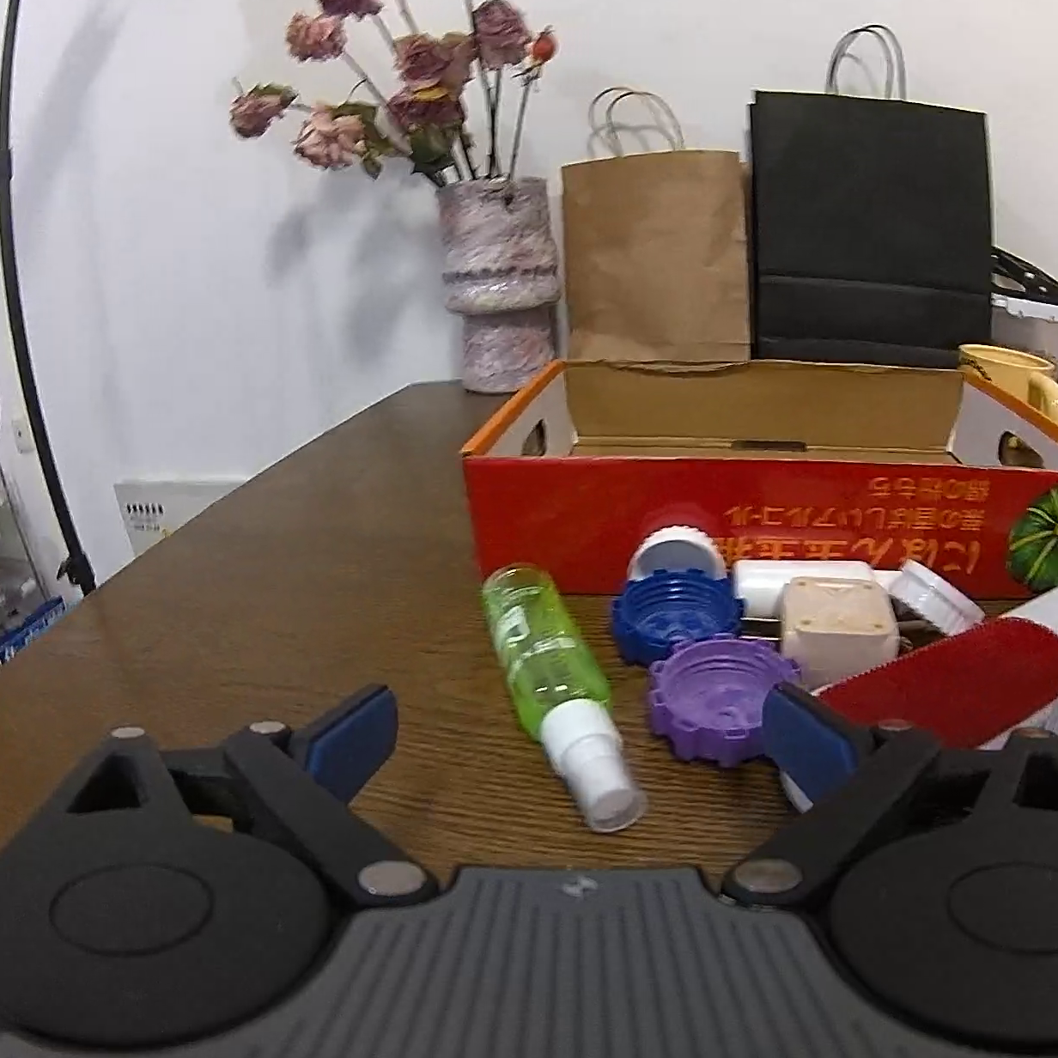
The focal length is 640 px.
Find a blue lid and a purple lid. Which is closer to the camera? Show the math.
Blue lid: pixel (664, 610), depth ≈ 25.3 cm
Purple lid: pixel (707, 695), depth ≈ 20.6 cm
Depths: 20.6 < 25.3
Closer to the camera: purple lid
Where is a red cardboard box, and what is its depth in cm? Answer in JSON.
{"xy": [817, 462], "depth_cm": 25.5}
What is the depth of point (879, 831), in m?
0.069
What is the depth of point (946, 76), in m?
0.513
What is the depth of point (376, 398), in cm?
86.3
